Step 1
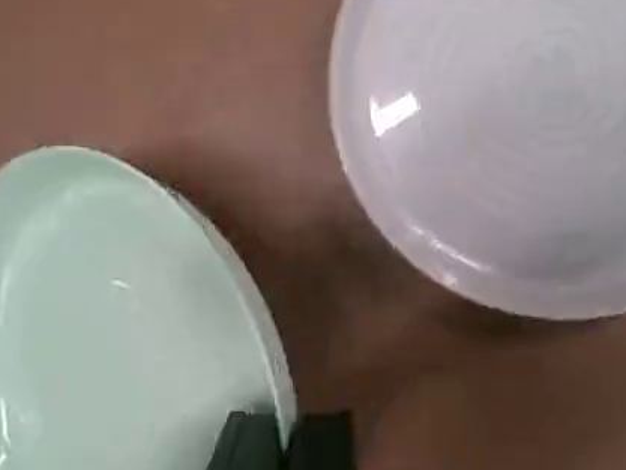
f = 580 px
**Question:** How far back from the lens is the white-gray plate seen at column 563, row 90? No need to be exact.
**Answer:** about 23 centimeters

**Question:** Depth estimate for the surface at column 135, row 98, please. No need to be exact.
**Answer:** about 26 centimeters

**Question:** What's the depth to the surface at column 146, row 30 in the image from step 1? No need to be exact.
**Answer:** about 26 centimeters

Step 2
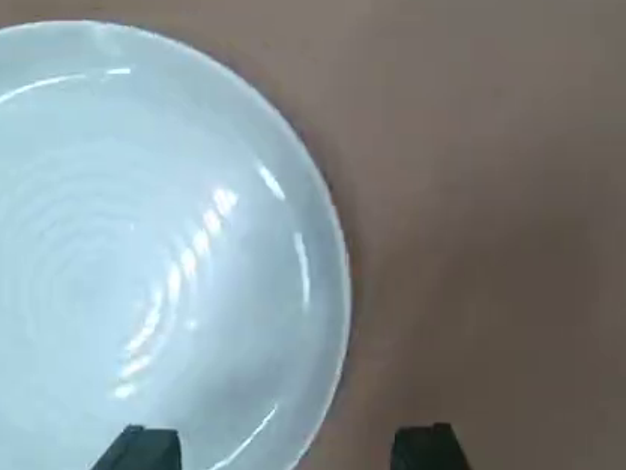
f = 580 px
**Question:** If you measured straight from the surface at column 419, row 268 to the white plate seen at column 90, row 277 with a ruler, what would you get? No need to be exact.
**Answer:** about 12 centimeters

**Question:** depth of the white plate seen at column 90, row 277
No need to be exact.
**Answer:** about 21 centimeters

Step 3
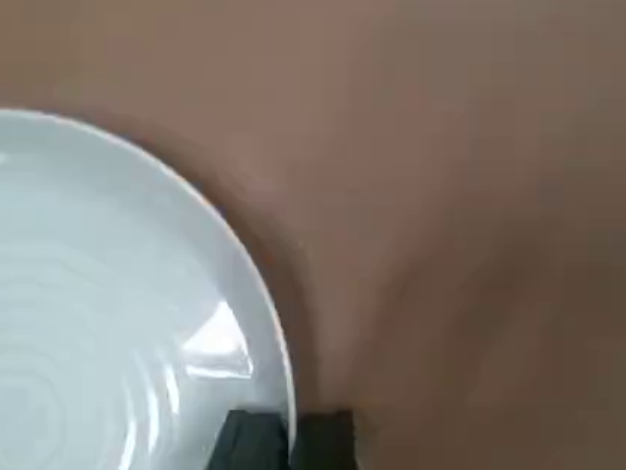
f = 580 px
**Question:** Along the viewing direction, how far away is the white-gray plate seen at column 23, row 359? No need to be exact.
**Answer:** about 17 centimeters

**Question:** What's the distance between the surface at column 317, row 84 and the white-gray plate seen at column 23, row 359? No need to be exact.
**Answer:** about 12 centimeters

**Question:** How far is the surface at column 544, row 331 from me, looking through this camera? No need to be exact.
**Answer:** about 16 centimeters

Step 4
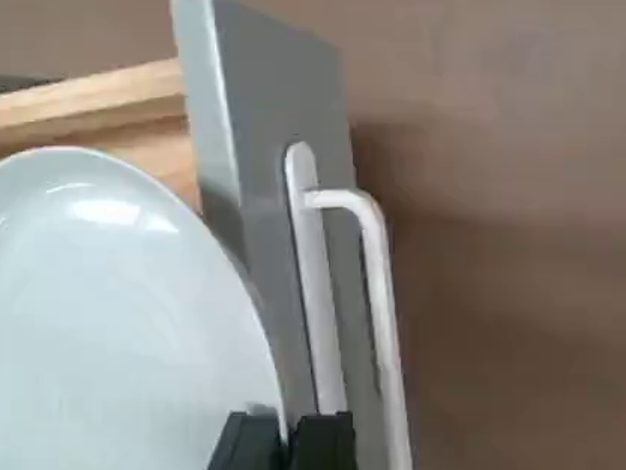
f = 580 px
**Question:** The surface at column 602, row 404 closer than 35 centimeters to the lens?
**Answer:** no

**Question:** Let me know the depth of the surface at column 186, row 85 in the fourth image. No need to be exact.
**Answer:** about 20 centimeters

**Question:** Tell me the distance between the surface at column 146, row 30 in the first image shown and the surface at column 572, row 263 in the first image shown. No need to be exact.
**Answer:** about 21 centimeters

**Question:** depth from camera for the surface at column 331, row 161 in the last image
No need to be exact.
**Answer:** about 29 centimeters

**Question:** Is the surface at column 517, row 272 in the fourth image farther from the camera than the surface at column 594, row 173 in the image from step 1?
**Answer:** yes

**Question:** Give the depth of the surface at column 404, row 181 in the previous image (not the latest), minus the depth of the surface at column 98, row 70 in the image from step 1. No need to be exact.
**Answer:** -10 centimeters

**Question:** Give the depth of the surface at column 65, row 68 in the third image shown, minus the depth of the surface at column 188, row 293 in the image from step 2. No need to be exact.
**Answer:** -3 centimeters

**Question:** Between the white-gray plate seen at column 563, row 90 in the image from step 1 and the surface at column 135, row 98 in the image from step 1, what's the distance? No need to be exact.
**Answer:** about 18 centimeters

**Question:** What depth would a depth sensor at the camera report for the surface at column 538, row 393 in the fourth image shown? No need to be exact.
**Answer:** about 48 centimeters

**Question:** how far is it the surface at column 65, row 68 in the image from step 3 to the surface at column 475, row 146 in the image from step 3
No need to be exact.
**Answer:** about 12 centimeters

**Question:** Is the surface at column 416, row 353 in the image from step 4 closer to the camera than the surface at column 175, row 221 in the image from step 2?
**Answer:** no

